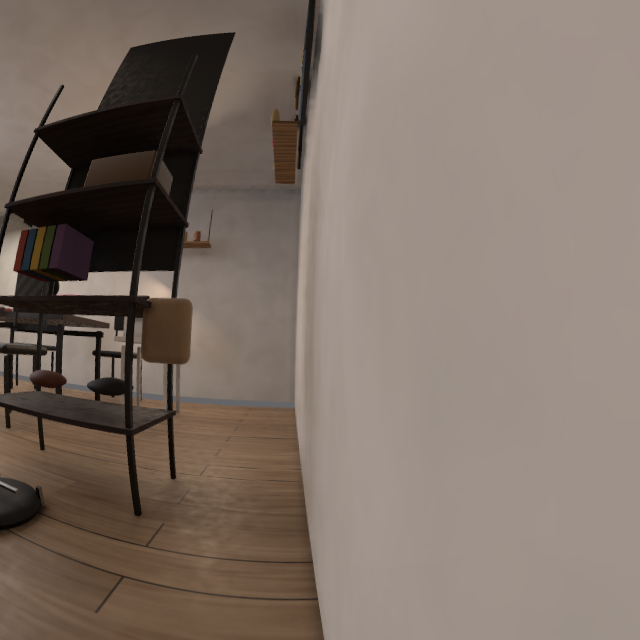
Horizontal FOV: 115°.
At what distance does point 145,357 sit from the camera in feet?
3.069

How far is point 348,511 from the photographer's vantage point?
0.917ft

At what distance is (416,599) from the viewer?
10.6 cm

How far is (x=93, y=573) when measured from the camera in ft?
1.420

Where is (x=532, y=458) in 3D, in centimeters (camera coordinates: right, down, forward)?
(5.3, 3.5, 6.2)

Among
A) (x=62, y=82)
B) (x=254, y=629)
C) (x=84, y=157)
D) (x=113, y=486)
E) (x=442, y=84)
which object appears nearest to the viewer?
(x=442, y=84)

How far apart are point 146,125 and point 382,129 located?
1.356 metres

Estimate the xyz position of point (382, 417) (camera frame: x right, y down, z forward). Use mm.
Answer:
(40, 63, 195)

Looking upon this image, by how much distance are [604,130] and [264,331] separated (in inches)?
150.34

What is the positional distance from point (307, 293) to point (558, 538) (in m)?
1.199

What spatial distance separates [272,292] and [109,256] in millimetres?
2662

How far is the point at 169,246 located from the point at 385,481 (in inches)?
52.61

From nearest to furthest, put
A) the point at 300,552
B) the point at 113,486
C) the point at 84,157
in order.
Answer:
the point at 300,552 < the point at 113,486 < the point at 84,157

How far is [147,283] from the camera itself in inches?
145.97

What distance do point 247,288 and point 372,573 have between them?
149.79 inches

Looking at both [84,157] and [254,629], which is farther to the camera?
[84,157]

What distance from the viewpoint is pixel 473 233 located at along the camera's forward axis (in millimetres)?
96

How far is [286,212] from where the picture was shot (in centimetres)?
398.6

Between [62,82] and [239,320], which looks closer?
[62,82]

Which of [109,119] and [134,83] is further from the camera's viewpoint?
[134,83]

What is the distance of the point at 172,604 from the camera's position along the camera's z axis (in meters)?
0.420

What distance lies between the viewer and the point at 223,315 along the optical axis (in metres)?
3.758

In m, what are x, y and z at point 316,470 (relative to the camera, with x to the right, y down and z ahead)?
(-0.008, 0.325, 0.636)
